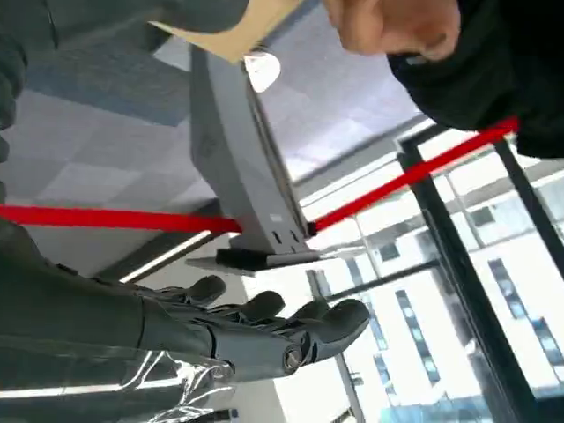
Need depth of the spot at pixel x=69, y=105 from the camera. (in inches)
Close to 67.1 in.
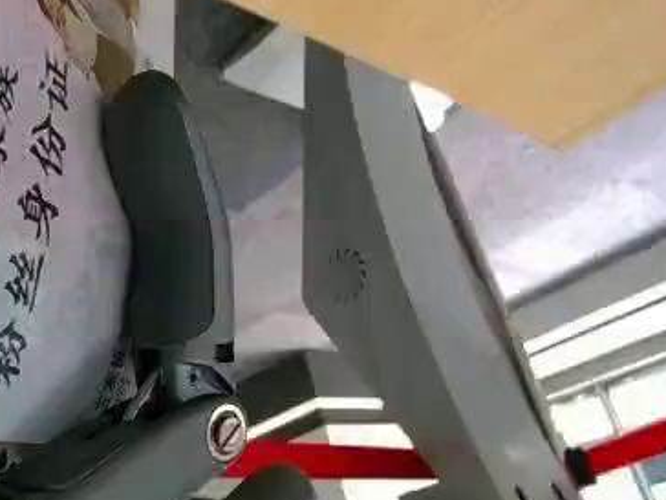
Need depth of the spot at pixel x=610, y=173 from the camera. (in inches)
Close to 105.0 in.
